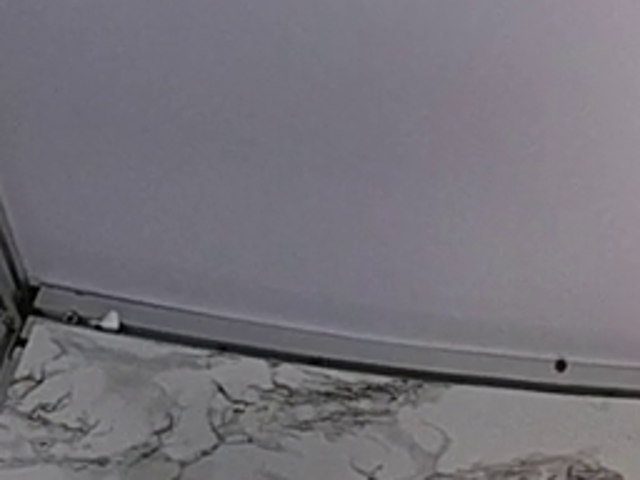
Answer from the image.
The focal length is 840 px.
Estimate depth: the surface at [138, 301].

about 65.4 cm

For the surface at [98, 133] and the surface at [203, 321], whose distance to the camera is larger?

the surface at [203, 321]

Need depth of the surface at [466, 391] from the camera.

about 59.5 cm

what is distance between the surface at [6, 453] and the surface at [98, 133]

about 22.8 cm

how far away is the surface at [6, 453] from the camera in this shot

about 55.3 cm

What's the distance from my viewpoint to the surface at [478, 348]?

about 62.6 cm

How far does the camera sit from the surface at [68, 163]?

about 55.6 cm

The surface at [68, 163] and the surface at [203, 321]: distance?

about 16.1 cm

